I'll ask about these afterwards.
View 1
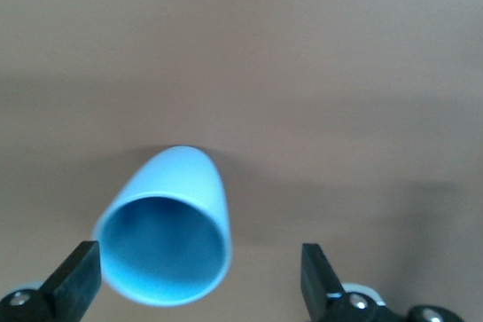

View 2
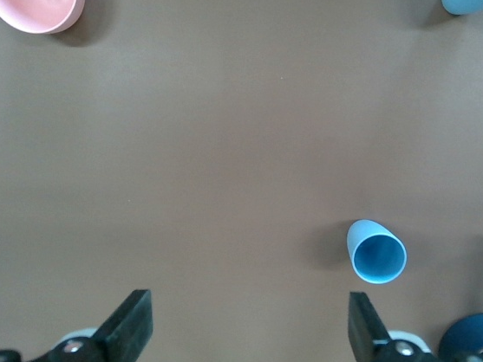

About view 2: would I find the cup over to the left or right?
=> Right.
